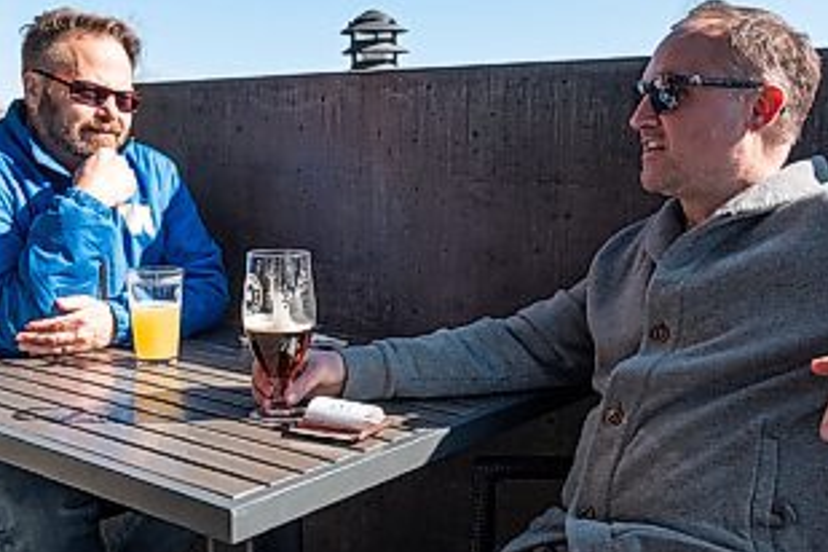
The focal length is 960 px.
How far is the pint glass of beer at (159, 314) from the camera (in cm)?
180.5
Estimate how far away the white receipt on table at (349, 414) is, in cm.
143.3
